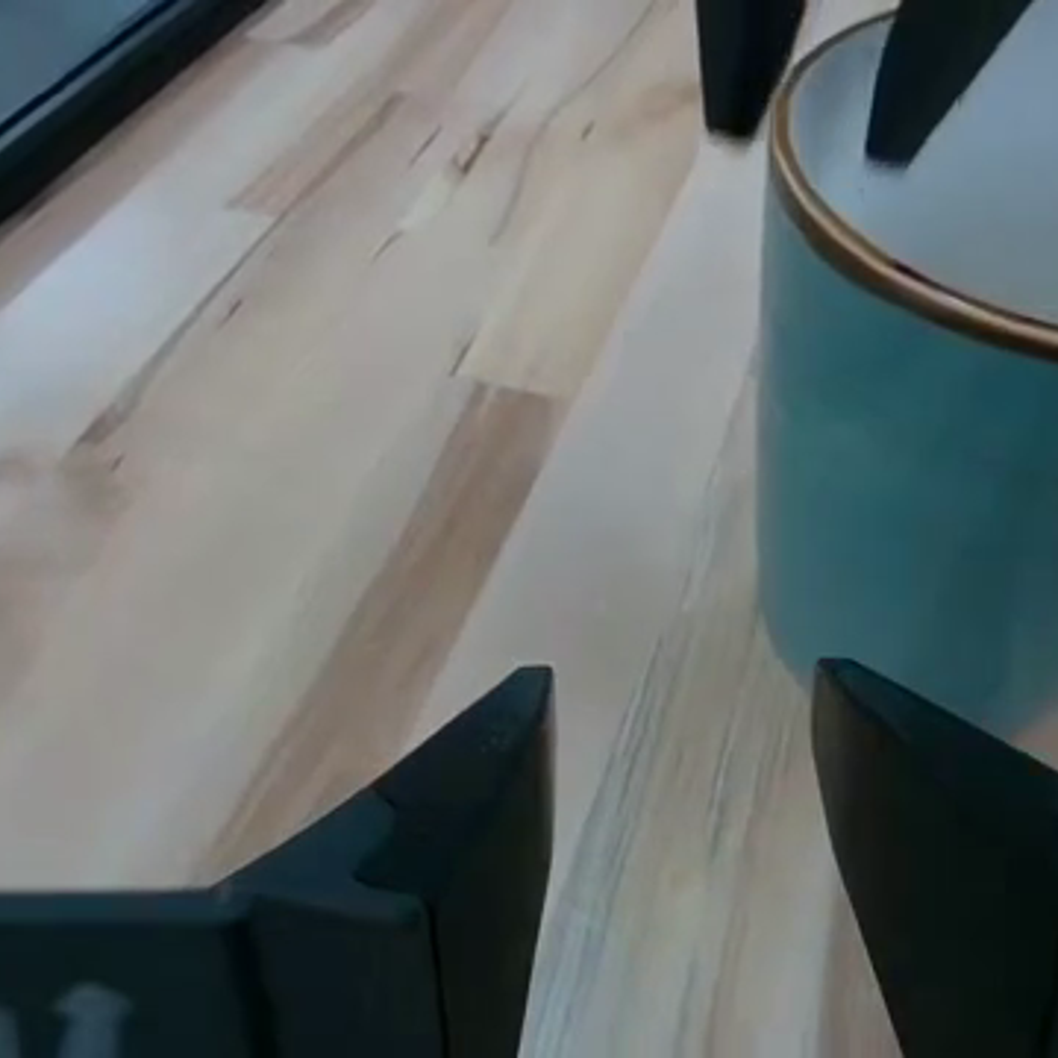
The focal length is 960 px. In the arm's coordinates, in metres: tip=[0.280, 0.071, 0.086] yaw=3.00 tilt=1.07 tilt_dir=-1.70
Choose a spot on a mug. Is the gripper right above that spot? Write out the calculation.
Mug: at (965, 471)
Spot straight below the gripper: (656, 968)
Error right in the image ≈ 0.041 m
Error up in the image ≈ 0.035 m
Image right, in the arm's axes = (cos(yaw), sin(yaw)) = (cos(3.00), sin(3.00)) = (-0.990, 0.141)
Image up, in the arm's axes = (-sin(yaw), cos(yaw)) = (-0.141, -0.990)
Move = error right · image right + error up · image up = 0.041 · (-0.990, 0.141) + 0.035 · (-0.141, -0.990) = (-0.046, -0.029) m
New position = tip + move = (0.280, 0.071) + (-0.046, -0.029) = (0.234, 0.042) m
Distance to move = √((-0.046)² + (-0.029)²) = 0.054 m
Lined up (within 0.02 m)? 0.054 ≥ 0.02, so no
